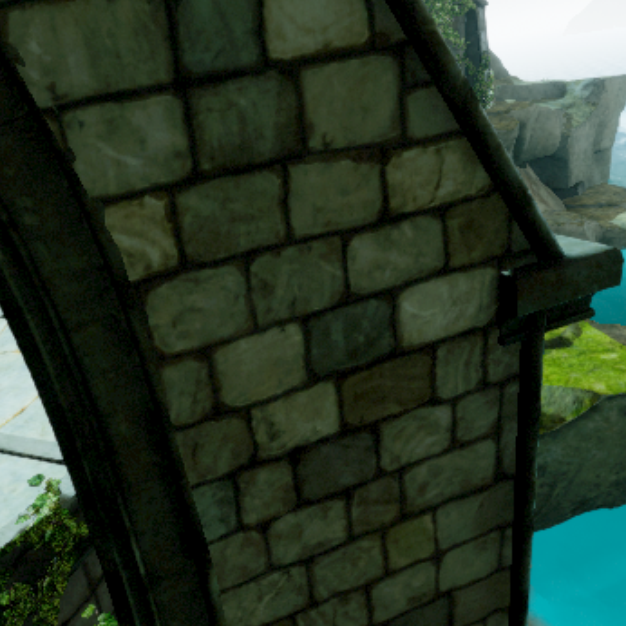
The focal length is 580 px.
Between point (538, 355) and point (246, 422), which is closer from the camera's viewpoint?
point (246, 422)

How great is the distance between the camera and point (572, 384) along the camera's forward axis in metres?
9.20

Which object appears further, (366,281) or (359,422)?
(359,422)

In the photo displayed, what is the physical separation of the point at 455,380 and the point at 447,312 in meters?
0.35

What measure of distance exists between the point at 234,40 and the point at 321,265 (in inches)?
33.2

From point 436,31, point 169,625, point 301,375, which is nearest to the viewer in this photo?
point 436,31

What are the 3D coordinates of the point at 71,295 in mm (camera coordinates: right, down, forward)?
(-839, -58, 1891)

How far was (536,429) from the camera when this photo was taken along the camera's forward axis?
2991 mm

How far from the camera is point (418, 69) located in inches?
86.0

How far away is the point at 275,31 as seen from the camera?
6.26 feet

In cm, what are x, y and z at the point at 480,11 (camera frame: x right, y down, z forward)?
(613, -1148, 2378)

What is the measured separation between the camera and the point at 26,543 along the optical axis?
11.7ft

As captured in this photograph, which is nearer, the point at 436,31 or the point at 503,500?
the point at 436,31

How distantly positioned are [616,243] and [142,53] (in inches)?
941

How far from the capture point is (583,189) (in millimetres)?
27082

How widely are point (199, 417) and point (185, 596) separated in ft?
3.05

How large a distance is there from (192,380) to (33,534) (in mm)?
2225

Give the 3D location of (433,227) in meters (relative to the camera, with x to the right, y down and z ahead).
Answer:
(0.45, -0.34, 2.43)

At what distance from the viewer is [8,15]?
1517mm

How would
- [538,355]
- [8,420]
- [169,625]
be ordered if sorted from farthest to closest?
1. [8,420]
2. [538,355]
3. [169,625]

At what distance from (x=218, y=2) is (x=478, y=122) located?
1080 millimetres

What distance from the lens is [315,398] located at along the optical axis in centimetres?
243

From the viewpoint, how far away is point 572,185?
2693 cm
